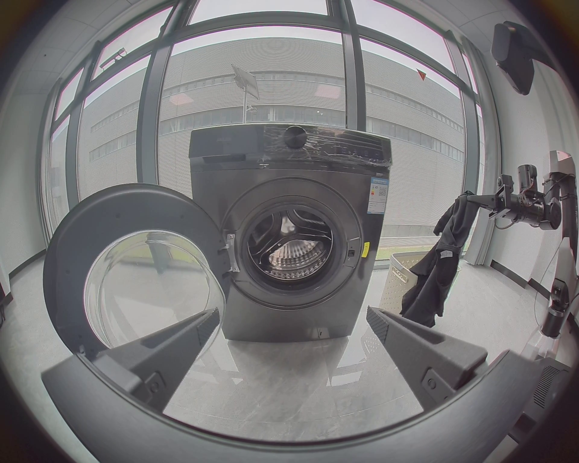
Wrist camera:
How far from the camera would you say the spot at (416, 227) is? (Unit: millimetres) approx. 1210 mm
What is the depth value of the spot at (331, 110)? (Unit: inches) approx. 34.8 in
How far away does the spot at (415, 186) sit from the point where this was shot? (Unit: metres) approx. 1.088 m
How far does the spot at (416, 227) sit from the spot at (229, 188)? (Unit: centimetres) approx. 156.7 cm
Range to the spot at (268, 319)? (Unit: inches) approx. 22.0 in
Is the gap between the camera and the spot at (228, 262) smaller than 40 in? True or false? true
